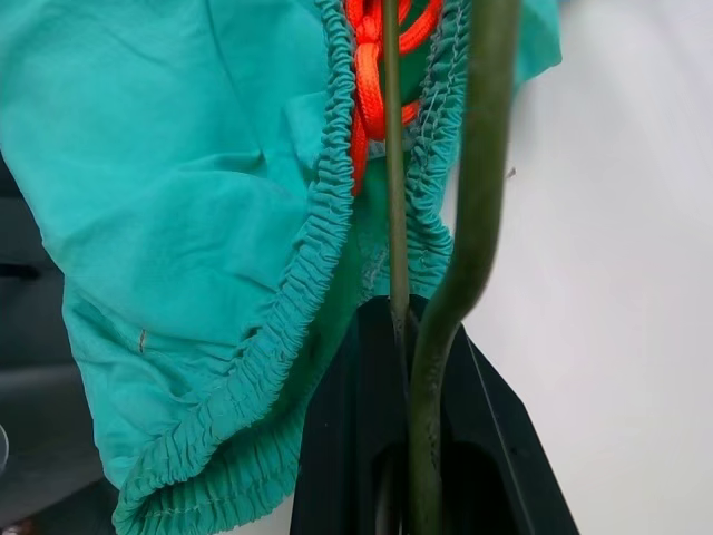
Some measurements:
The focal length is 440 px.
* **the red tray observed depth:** Not found.
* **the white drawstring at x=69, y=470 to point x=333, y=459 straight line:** Not in frame.
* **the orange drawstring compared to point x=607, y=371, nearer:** The orange drawstring.
